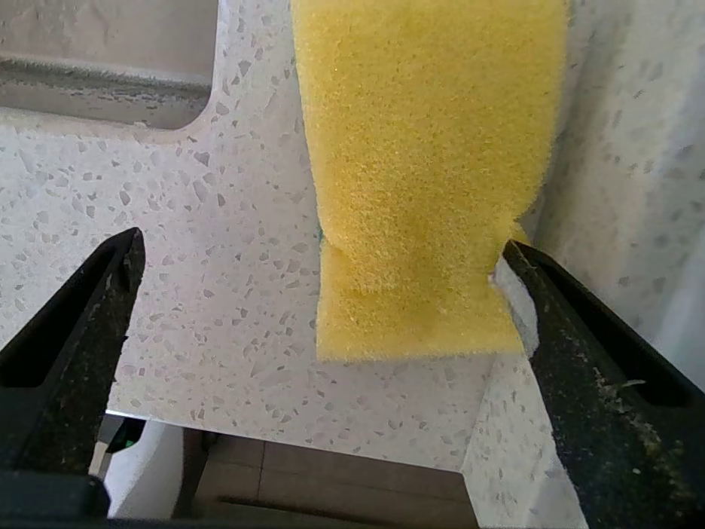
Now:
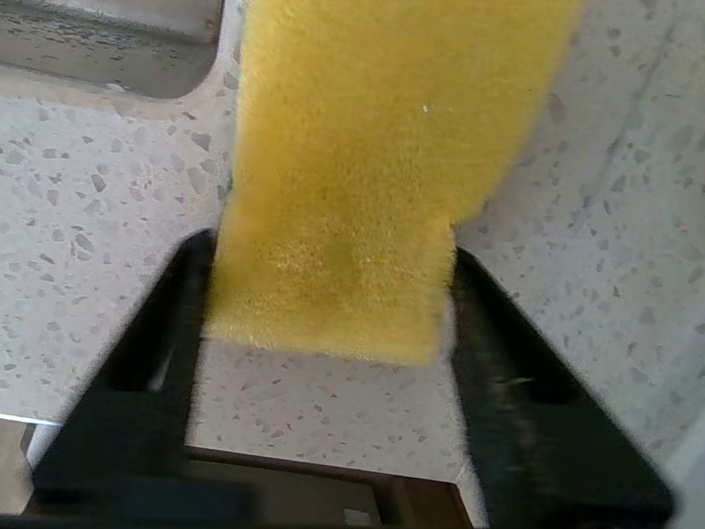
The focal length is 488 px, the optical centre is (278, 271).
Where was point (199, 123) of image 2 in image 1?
[199, 144]
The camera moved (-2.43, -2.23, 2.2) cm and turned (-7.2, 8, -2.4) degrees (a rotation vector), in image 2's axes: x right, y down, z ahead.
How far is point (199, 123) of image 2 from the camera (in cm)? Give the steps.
Match in image 1: (199, 144)
Lens distortion: small
Without the rotation = (199, 144) rotated by (7.2, -8, 2.4) degrees = (129, 65)
Disparity in x = 129 - 199 = -70 px
Pixels from centre = 129 - 278 = -149 px
Depth = (focal length * move right - pixels from centre * move ahead) / disparity = (488 * (-2.43) - (-149) * 2.2) / (-70) = (-1185.84 - (-327.8)) / (-70) = -858.04 / (-70) = 12.3 cm
